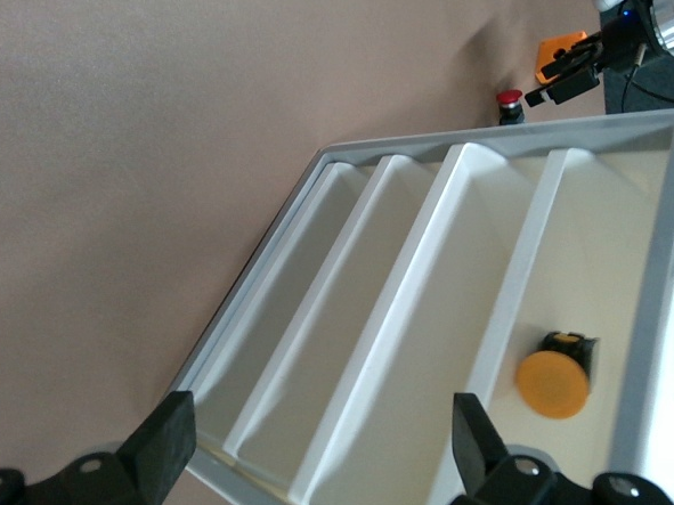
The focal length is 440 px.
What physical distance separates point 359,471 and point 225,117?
10.51 inches

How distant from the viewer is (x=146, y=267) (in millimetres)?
311

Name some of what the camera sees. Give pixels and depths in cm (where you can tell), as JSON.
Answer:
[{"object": "orange-capped button", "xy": [553, 381], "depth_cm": 26.3}, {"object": "ribbed drawer fronts", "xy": [416, 315]}]

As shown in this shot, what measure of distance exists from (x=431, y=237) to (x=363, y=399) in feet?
0.367

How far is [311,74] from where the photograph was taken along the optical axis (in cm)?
40.7

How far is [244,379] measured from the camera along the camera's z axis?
1.059 ft

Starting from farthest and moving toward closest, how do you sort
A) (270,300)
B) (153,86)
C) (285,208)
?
(285,208), (270,300), (153,86)

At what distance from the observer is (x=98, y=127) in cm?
28.1

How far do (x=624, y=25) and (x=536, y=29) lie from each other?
0.288m

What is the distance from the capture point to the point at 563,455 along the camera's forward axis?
255 mm

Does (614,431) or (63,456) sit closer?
(614,431)

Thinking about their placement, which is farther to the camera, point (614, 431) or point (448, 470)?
point (448, 470)

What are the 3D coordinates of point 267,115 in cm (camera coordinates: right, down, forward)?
(-5.8, -11.6, 37.4)

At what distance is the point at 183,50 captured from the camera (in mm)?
317

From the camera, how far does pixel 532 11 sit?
30.30 inches

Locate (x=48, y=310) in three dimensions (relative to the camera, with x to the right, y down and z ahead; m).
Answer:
(-0.174, 0.035, 0.270)

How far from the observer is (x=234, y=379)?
1.079ft

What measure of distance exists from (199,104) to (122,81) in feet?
0.179
